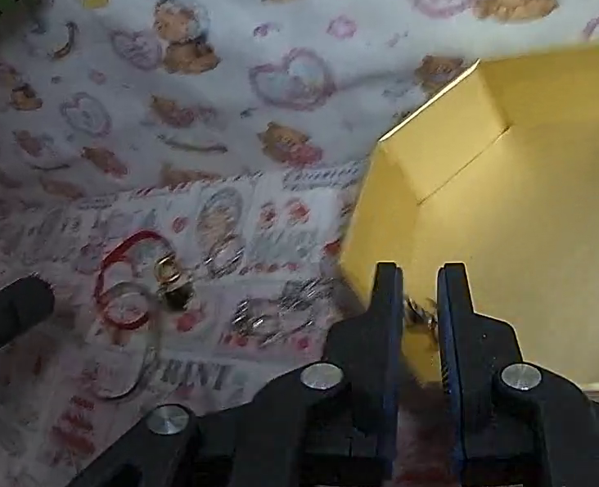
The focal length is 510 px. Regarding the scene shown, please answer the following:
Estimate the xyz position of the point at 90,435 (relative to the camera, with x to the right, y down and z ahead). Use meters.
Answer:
(-0.105, 0.095, 0.219)

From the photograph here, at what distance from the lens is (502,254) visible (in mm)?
163

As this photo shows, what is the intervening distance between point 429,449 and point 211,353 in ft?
0.332

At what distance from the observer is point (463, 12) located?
0.150m

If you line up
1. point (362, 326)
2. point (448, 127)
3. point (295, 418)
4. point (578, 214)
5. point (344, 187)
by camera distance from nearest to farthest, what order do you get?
1. point (295, 418)
2. point (362, 326)
3. point (578, 214)
4. point (448, 127)
5. point (344, 187)

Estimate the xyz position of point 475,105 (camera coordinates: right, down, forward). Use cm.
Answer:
(6.6, -5.1, 17.5)

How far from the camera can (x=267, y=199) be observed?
0.243 meters

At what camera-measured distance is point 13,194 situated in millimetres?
377

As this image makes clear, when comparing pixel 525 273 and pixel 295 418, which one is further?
pixel 525 273

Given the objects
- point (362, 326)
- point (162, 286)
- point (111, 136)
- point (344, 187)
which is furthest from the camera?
point (111, 136)

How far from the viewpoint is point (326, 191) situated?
22.5 cm

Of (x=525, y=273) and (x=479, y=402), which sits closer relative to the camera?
(x=479, y=402)

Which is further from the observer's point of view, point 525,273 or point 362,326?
point 525,273

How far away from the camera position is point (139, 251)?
27.2 cm

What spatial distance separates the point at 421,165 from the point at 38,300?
0.171 m

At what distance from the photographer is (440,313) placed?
105 mm

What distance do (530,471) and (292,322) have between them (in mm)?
137

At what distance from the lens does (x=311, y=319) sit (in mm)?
195

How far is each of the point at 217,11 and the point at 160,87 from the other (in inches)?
2.31

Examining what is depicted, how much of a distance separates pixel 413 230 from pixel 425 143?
3.3 cm

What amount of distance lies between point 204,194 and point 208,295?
0.065 metres

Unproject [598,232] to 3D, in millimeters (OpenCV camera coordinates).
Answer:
(97, -1, 145)

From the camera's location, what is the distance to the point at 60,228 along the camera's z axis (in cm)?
33.1
